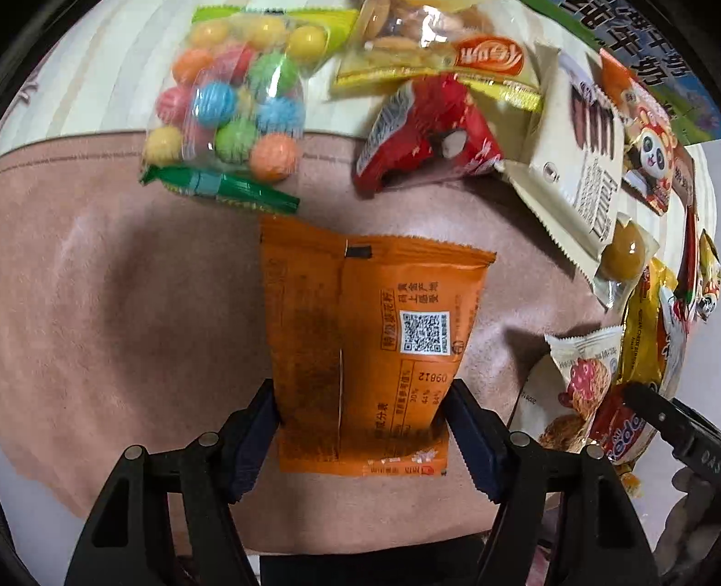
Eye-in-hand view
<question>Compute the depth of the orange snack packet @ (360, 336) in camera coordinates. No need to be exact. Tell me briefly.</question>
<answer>About 8 cm from the camera.</answer>
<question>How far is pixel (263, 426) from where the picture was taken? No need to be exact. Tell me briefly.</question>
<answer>The camera is 8 cm from pixel (263, 426).</answer>
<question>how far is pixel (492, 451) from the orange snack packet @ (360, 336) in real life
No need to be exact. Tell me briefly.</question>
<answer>~5 cm</answer>
